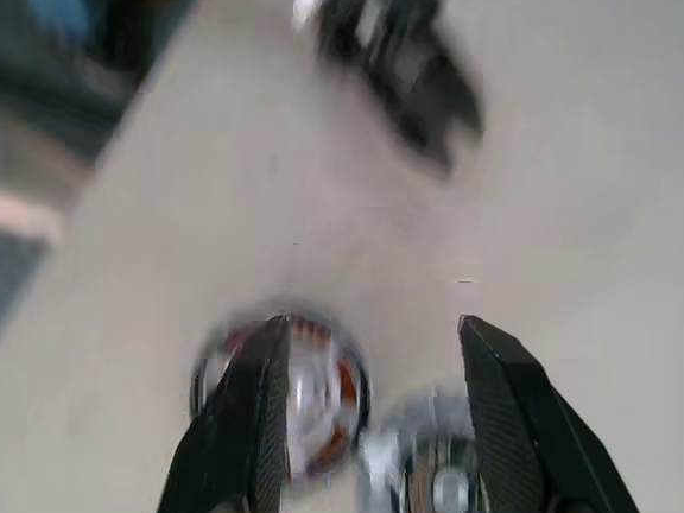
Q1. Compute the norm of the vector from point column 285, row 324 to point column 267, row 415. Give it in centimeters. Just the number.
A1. 3.0

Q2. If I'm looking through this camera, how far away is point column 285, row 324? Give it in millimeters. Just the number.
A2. 100

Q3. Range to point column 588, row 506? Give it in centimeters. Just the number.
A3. 6.0

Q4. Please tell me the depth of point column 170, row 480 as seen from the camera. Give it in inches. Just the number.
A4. 2.4

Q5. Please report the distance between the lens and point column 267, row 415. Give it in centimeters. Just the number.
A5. 7.2

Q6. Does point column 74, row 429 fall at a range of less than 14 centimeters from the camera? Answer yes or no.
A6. No

